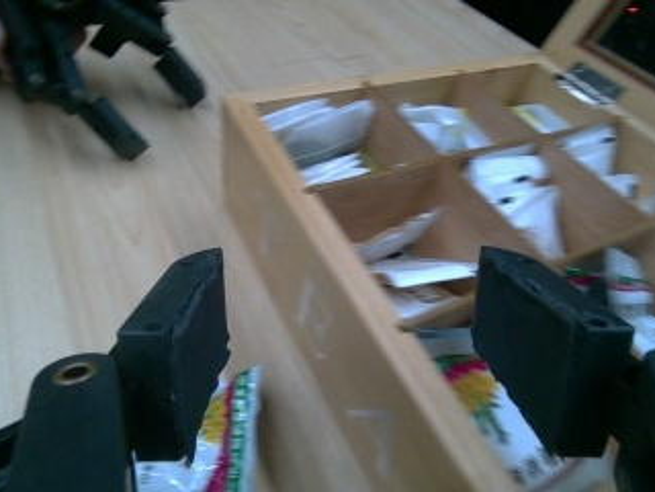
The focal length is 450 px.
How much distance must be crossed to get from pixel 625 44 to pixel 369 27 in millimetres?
1573

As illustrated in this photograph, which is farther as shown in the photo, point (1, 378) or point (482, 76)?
point (482, 76)

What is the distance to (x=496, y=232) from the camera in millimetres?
190

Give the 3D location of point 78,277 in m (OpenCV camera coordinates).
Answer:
(-0.128, 0.016, 0.225)

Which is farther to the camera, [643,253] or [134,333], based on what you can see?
[643,253]

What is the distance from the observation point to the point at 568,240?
0.237m

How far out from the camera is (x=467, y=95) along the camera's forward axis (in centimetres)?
27.4

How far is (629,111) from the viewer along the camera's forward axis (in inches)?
10.73

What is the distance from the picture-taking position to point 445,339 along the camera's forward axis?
0.156m

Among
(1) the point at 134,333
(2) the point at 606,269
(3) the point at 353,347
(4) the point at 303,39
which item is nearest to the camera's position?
(1) the point at 134,333

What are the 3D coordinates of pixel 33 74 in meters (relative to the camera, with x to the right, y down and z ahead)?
(-0.163, -0.095, 0.239)

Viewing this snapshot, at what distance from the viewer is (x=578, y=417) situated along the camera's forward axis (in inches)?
2.89

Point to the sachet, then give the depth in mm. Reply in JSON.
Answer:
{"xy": [222, 431], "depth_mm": 178}

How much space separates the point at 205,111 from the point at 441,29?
1.032 feet

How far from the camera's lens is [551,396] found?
2.99 inches

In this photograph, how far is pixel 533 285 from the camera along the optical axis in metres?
0.083

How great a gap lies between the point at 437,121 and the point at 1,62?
261 millimetres

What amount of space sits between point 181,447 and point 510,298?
6.5 cm
